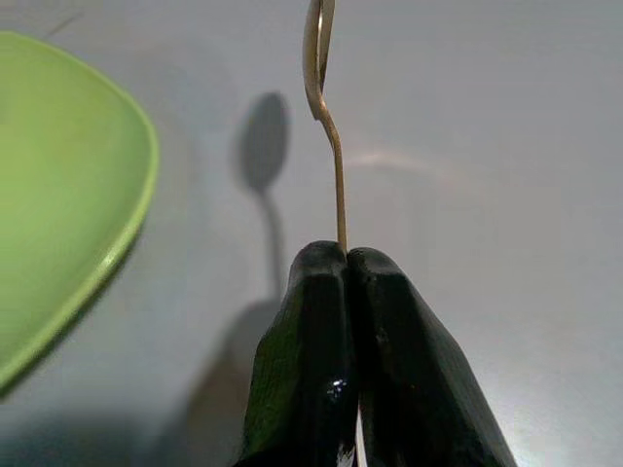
[request] Which has the lower depth value, the golden spoon at pixel [319, 101] or point [382, 308]?
[reply] Point [382, 308].
[request] So how far away from us is point [167, 250] in this picture?
[reply] ~12.5 centimetres.
[request] Compute the depth of point [598, 401] in camera coordinates.
[reply] ~10.7 centimetres.
[request] Which one is farther, camera-wise: point [93, 374] or point [245, 248]?
[reply] Point [245, 248].
[request] how far away is point [167, 250] from the golden spoon at pixel [319, 101]
[reply] ~6.7 centimetres.
[request] Estimate how far from the lens point [101, 265] is.
[reply] ~10.8 centimetres.
